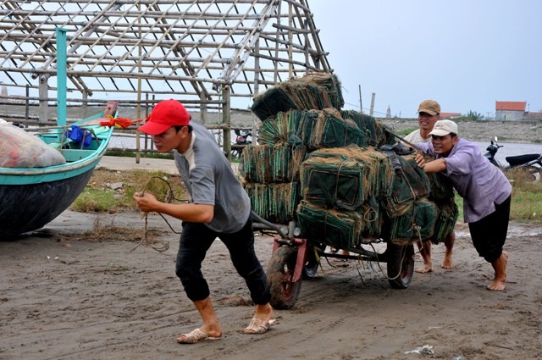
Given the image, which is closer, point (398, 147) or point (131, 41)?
point (398, 147)

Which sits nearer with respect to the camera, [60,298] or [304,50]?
[60,298]

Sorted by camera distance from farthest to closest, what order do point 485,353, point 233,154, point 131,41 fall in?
1. point 233,154
2. point 131,41
3. point 485,353

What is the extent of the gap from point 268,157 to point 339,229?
1.10 metres

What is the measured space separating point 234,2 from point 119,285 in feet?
39.2

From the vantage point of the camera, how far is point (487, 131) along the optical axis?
161ft

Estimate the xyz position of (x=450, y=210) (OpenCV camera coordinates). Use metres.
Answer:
(1.89, 0.32, 7.77)

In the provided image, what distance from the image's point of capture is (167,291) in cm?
701

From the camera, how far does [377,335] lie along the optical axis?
18.8 ft

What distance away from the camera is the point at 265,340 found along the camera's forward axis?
213 inches

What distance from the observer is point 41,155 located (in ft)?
28.9

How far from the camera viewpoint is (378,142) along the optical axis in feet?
25.9

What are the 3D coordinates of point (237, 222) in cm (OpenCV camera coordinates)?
(-24, 30, 524)

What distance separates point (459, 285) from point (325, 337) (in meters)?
3.00

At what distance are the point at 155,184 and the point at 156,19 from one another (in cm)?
747

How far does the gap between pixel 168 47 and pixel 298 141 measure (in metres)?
12.1

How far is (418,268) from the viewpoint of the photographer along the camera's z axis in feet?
30.0

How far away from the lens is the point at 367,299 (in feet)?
23.7

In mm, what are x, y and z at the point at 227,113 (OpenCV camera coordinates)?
(-962, -1457, 16234)

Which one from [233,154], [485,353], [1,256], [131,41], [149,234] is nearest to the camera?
[485,353]

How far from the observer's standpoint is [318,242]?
664 centimetres

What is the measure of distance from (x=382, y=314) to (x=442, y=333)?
2.52 ft

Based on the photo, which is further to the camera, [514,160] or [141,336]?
[514,160]
